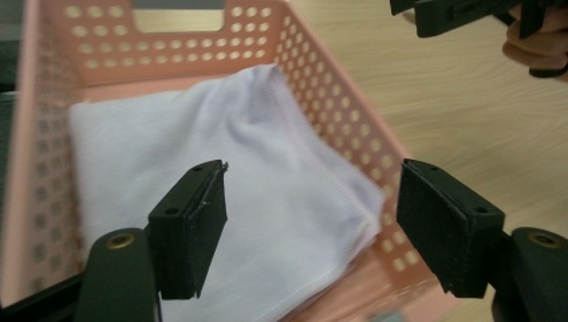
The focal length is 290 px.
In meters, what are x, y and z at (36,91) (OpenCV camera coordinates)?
(-0.141, -0.040, 0.164)

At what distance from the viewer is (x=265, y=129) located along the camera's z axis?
247 millimetres

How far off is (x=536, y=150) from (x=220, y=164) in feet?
1.461

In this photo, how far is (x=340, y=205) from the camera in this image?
0.204 m

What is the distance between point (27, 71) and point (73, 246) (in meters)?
0.103

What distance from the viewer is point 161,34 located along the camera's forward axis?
0.274 metres

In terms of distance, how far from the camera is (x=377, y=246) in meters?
0.226

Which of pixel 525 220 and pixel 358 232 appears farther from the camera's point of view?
pixel 525 220

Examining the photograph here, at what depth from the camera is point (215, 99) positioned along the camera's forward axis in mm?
239

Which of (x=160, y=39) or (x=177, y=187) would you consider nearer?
(x=177, y=187)

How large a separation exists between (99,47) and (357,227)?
0.876ft

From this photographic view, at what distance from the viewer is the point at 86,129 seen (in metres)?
0.199

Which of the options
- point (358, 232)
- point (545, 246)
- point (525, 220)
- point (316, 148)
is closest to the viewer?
point (545, 246)

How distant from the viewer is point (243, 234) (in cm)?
18.7

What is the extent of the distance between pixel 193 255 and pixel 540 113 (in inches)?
21.78

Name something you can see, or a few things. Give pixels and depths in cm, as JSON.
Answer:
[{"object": "cloth", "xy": [255, 154], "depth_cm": 23.1}]

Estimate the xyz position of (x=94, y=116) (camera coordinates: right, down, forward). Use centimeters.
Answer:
(-13.5, -3.2, 20.5)

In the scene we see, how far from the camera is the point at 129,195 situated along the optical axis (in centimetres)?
18.2
